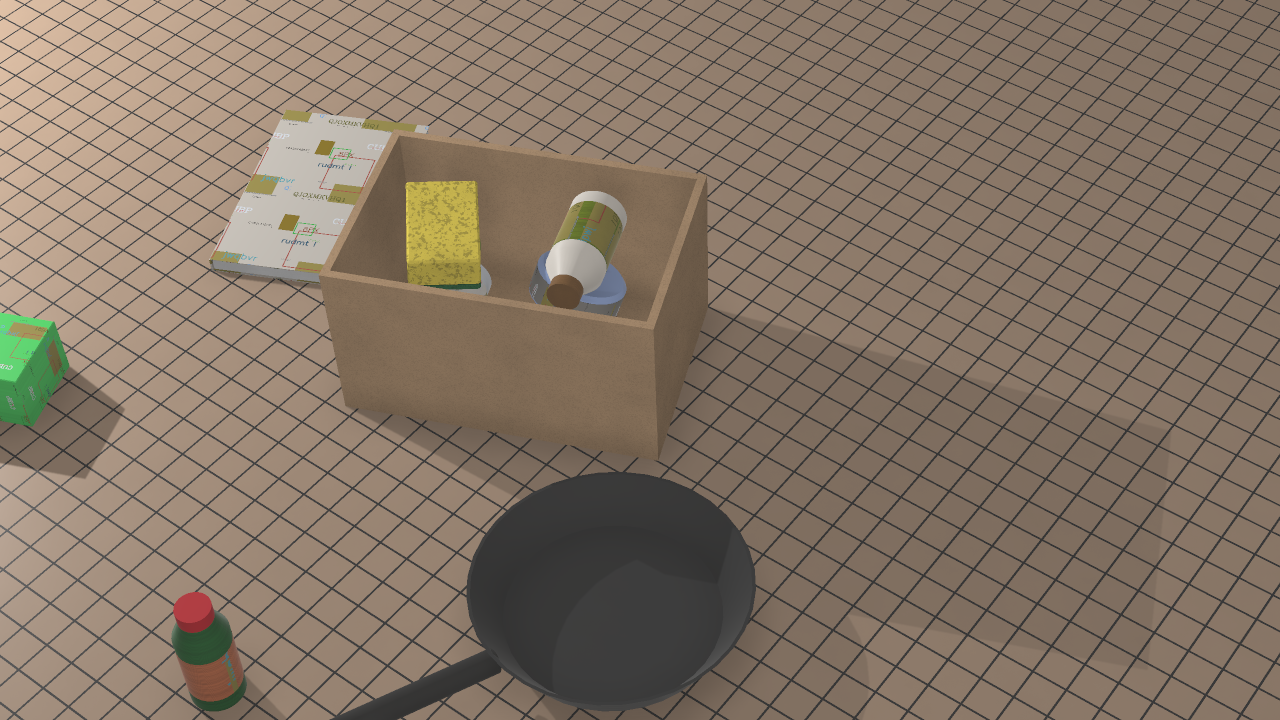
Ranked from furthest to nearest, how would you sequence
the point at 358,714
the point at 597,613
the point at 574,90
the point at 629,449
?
the point at 574,90 > the point at 629,449 > the point at 597,613 > the point at 358,714

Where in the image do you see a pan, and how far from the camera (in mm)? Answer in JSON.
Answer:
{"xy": [598, 596], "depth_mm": 1701}

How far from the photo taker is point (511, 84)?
218.2 cm

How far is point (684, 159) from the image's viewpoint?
2089 millimetres

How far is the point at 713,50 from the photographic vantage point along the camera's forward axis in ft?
7.26

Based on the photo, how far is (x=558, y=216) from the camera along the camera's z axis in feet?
6.20

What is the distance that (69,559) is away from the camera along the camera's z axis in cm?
175.1

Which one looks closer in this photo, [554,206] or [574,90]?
[554,206]

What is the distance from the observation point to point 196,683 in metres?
1.61

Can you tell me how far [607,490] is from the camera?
5.720 feet

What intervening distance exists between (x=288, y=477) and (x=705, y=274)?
43.1 centimetres

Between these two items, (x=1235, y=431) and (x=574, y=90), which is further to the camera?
(x=574, y=90)

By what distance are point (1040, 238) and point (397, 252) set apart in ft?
2.08

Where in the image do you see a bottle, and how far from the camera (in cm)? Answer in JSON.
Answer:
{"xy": [584, 247], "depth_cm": 175.7}

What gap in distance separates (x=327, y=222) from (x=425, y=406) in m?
0.28

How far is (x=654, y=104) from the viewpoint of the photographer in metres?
2.15

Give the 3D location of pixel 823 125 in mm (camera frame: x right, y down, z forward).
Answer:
(194, -248, 2119)

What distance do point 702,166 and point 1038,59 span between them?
0.40 meters

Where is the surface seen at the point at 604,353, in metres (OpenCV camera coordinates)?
(-0.030, -0.006, 1.721)
